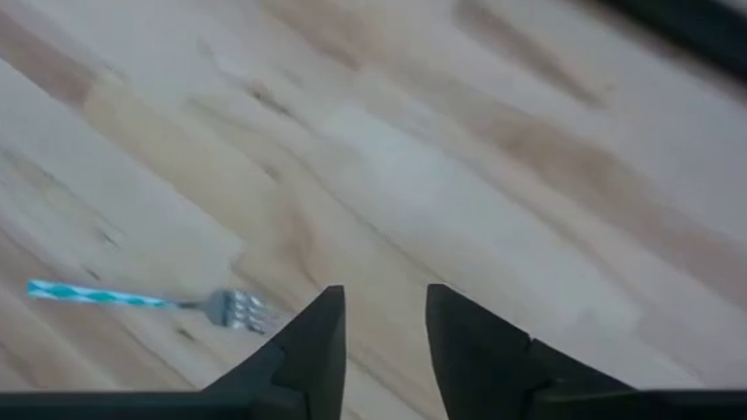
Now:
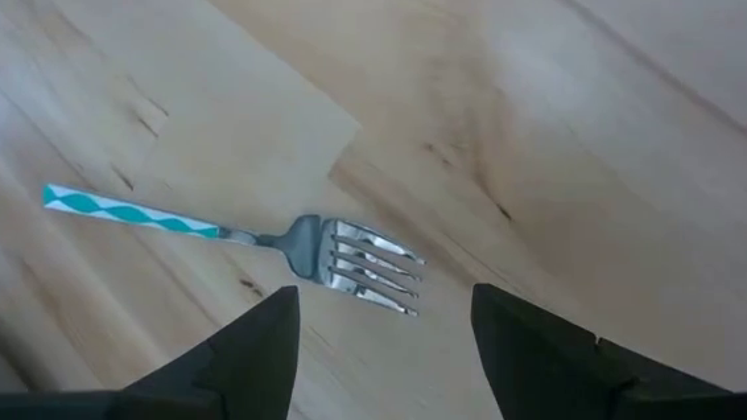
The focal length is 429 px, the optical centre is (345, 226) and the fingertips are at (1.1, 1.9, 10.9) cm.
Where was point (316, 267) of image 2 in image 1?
[225, 318]
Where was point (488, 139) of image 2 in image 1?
[303, 250]
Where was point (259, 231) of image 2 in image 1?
[187, 301]
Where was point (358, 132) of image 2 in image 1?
[242, 246]
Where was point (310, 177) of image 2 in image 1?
[217, 269]
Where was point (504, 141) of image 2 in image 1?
[310, 251]
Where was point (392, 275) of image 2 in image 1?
[262, 318]
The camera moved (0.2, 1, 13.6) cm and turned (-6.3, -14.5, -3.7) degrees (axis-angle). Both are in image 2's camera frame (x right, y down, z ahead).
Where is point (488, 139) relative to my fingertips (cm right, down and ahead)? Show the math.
In image 1: (303, 250)
Lens distortion: small
Corrected for the turn = (303, 250) rotated by (6.3, 14.5, 3.7) degrees = (412, 203)
Shift in x = 412 − 488 = -76 px
Pixels from centre = 412 − 345 = 67 px
Depth = (focal length × move right − pixels from centre × move ahead) ÷ shift = (429 × 0.2 − 67 × 13.6) ÷ (-76) = (85.8 − 911.2) ÷ (-76) = -825.4 ÷ (-76) = 10.9 cm
Right of the camera = (x − centre x) × depth ÷ focal length = (488 − 345) × 10.9 ÷ 429 = 3.6 cm
Down from the camera = (y − centre y) × depth ÷ focal length = (139 − 226) × 10.9 ÷ 429 = -2.2 cm
From the fingertips = (right, down, depth) − fingertips = (3.6, -2.2, 10.9) − (1.1, 1.9, 10.9) = (2.5, -4.1, 0.0) cm
Between the fingers? no
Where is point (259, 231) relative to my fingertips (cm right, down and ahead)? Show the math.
In image 1: (187, 301)
Lens distortion: small
Corrected for the turn = (187, 301) rotated by (6.3, 14.5, 3.7) degrees = (301, 244)
Shift in x = 301 − 259 = 42 px
Pixels from centre = 301 − 345 = -44 px
Depth = (focal length × move right − pixels from centre × move ahead) ÷ shift = (429 × 0.2 − (-44) × 13.6) ÷ 42 = (85.8 − (-598.4)) ÷ 42 = 684.2 ÷ 42 = 16.3 cm
Right of the camera = (x − centre x) × depth ÷ focal length = (259 − 345) × 16.3 ÷ 429 = -3.3 cm
Down from the camera = (y − centre y) × depth ÷ focal length = (231 − 226) × 16.3 ÷ 429 = 0.2 cm
From the fingertips = (right, down, depth) − fingertips = (-3.3, 0.2, 16.3) − (1.1, 1.9, 10.9) = (-4.4, -1.7, 5.4) cm
Between the fingers? no
